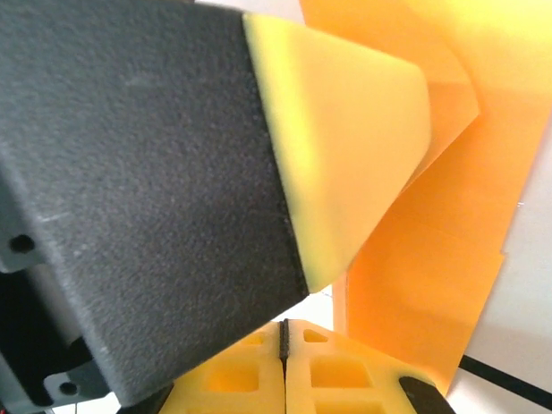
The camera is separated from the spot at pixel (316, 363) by 6.9cm.
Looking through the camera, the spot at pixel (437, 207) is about 9.1cm away.
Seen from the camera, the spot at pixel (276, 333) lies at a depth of 8.0cm.
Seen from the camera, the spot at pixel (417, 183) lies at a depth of 9.3cm.
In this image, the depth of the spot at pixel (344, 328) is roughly 11.2cm.
